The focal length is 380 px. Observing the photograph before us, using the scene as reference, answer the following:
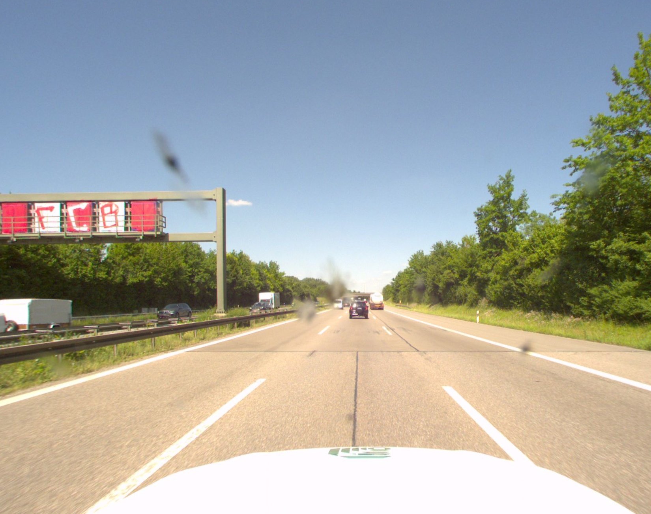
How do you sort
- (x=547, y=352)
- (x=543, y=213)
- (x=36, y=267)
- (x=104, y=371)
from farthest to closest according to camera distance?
(x=543, y=213) → (x=36, y=267) → (x=547, y=352) → (x=104, y=371)

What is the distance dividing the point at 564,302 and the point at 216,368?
24.7m

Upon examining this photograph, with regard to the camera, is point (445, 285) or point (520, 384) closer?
point (520, 384)

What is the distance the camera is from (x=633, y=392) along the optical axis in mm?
5659

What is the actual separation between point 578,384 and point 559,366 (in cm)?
203

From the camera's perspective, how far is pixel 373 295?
74.2m

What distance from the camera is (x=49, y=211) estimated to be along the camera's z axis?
24460 millimetres

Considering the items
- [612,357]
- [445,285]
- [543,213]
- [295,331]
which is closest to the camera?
[612,357]

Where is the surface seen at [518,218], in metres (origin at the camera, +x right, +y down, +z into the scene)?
(21.70, -4.15, 41.95)

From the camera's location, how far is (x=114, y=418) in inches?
197

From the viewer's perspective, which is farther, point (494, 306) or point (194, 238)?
point (494, 306)

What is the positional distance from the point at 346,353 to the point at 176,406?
233 inches

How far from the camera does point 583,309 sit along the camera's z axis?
22030mm

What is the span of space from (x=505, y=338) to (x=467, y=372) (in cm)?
854

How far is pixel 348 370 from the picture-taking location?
8027 millimetres

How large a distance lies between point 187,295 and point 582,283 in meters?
60.2

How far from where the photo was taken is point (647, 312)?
53.9ft

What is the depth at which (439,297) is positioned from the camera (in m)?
65.2

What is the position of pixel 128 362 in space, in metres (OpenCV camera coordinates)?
(-4.94, 2.66, 9.81)

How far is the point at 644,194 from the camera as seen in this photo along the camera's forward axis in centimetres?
1946

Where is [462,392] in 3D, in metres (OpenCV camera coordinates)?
(2.26, 2.19, 5.90)

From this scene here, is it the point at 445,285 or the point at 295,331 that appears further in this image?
the point at 445,285

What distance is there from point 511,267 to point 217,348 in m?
29.8
